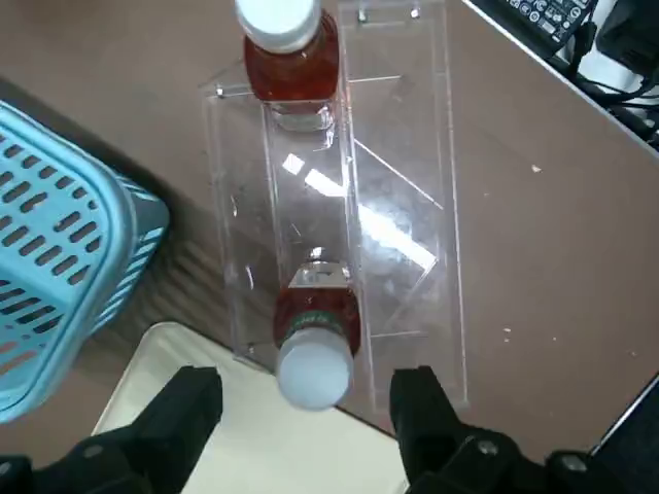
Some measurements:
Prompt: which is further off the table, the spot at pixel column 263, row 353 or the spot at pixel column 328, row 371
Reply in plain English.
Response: The one that's higher is the spot at pixel column 328, row 371.

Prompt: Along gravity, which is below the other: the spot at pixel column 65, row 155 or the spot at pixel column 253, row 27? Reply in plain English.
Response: The one that's lower is the spot at pixel column 65, row 155.

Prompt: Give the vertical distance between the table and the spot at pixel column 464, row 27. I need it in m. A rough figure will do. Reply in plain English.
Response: The spot at pixel column 464, row 27 is 0.00 m above the table.

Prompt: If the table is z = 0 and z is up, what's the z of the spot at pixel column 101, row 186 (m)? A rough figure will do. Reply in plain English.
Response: The spot at pixel column 101, row 186 is 0.18 m above the table.

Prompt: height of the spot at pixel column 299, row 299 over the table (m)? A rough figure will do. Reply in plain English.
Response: Measured up from the table, the spot at pixel column 299, row 299 is at 0.21 m.

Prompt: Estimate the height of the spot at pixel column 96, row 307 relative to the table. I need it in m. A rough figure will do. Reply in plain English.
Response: Measured up from the table, the spot at pixel column 96, row 307 is at 0.17 m.

